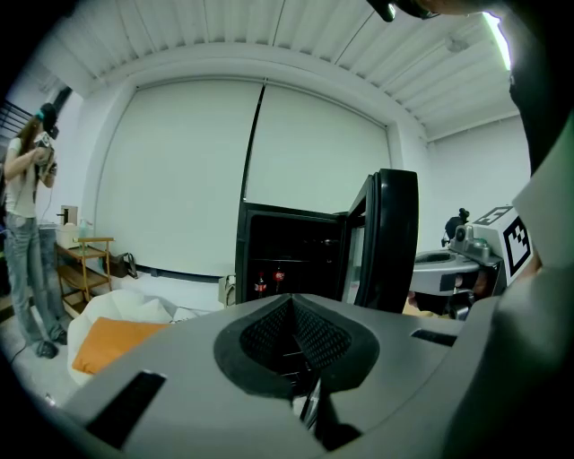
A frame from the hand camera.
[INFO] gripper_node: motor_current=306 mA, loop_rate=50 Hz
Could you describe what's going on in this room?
This is a white room with large pale blinds or panels under a broad arch, seen past a gripper in the foreground. A black box-like appliance stands with its door open in the middle, and a person in jeans stands at the left near a wooden stand and an orange cushion. On the right there is some grey and white equipment beside a black-and-white square marker.
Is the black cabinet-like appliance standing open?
Yes, it's open.
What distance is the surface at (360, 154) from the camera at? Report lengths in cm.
136.4
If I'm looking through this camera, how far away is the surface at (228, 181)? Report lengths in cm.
106.3
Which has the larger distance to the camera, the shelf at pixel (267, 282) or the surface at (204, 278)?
surface at (204, 278)
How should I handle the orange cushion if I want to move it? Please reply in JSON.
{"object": "orange cushion", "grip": "pinch an edge or corner gently", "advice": "It looks soft, so lift it slowly and expect it to bend."}
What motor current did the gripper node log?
The gripper node logged a motor current of 306 mA.
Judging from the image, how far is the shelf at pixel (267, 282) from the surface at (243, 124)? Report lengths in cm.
136.3
